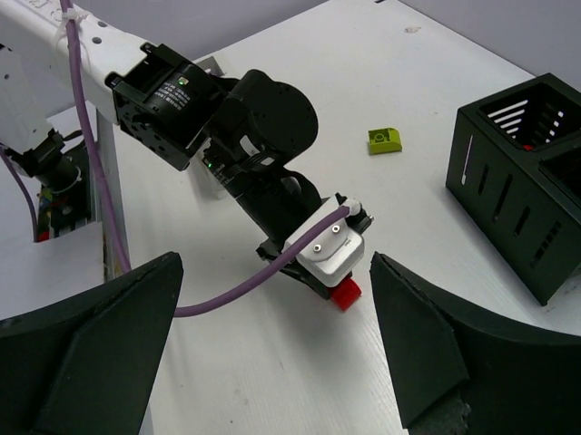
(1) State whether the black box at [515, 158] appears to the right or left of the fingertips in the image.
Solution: Right
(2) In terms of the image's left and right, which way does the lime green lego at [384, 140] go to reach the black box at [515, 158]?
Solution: Right
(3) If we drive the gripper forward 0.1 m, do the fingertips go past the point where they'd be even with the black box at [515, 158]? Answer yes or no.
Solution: No
